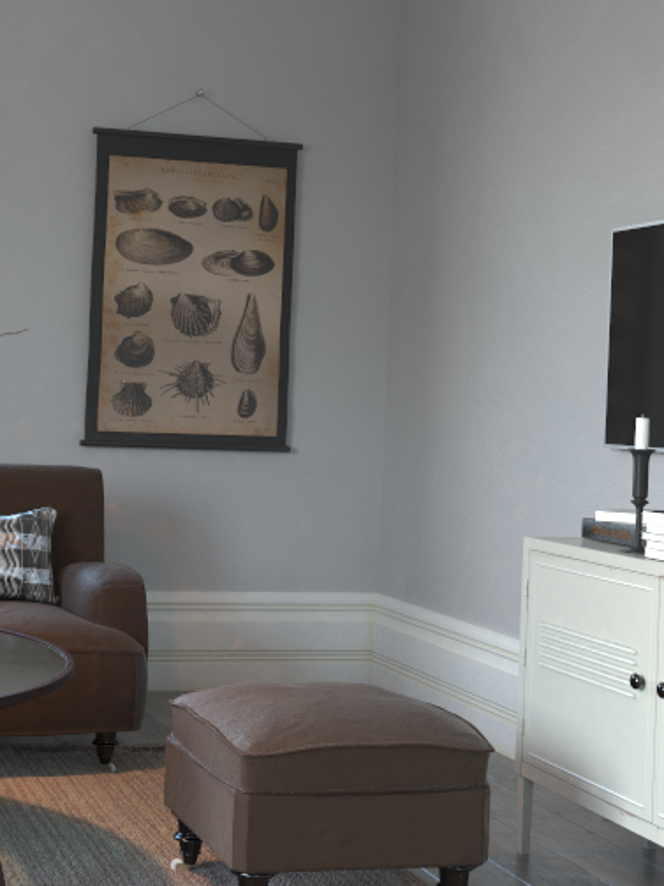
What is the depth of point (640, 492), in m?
3.433
